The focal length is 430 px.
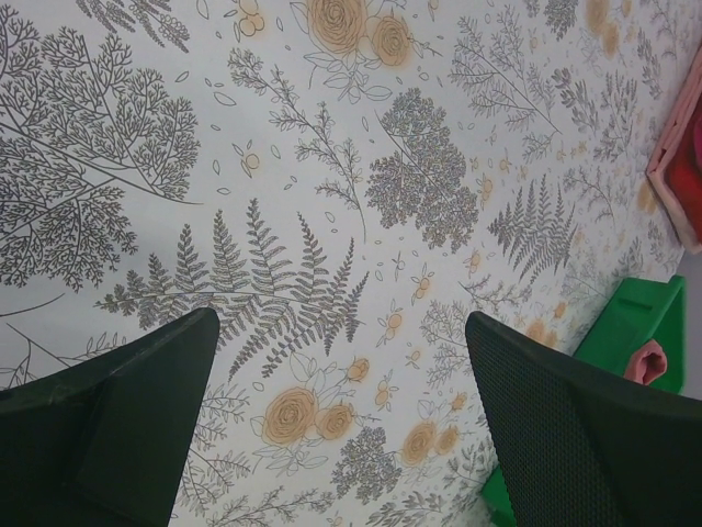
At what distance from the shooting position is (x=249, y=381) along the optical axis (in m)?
0.249

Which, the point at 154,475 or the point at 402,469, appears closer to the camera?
the point at 154,475

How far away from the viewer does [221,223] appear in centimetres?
21.7

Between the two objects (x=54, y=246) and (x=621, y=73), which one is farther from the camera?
(x=621, y=73)

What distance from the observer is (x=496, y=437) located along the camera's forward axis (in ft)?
0.391

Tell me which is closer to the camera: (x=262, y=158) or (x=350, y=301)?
(x=262, y=158)

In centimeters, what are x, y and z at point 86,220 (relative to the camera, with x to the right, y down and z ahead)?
(-10.9, -2.0, 18.1)

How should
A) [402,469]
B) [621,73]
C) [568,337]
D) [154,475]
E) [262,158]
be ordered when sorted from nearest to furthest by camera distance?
[154,475] < [262,158] < [402,469] < [621,73] < [568,337]

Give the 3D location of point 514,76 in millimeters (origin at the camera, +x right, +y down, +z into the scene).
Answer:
(134, -148, 330)

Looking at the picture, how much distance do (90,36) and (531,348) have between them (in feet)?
0.634

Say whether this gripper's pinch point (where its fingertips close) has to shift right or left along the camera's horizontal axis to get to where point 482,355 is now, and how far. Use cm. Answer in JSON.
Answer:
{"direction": "right", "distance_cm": 4.4}

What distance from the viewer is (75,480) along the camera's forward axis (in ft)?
0.237

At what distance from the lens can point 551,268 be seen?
435 mm

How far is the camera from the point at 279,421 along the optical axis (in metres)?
0.270

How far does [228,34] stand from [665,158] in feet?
1.787

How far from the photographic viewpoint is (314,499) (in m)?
0.306

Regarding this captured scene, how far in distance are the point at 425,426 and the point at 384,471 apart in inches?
2.00

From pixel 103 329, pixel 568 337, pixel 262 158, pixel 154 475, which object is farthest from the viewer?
pixel 568 337

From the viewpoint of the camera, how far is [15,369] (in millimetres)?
178

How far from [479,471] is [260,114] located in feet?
1.359

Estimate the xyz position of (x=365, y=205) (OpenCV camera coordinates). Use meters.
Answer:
(0.015, -0.039, 0.270)

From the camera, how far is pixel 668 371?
24.87 inches

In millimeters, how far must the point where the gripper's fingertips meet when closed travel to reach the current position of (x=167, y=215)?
104

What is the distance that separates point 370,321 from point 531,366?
203 millimetres

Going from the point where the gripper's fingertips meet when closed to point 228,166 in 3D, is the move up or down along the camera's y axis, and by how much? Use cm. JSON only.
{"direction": "up", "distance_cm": 6.8}

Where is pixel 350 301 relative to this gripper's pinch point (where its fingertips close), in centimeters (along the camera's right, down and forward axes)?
(0.7, 0.4, 13.3)

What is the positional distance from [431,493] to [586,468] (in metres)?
0.372
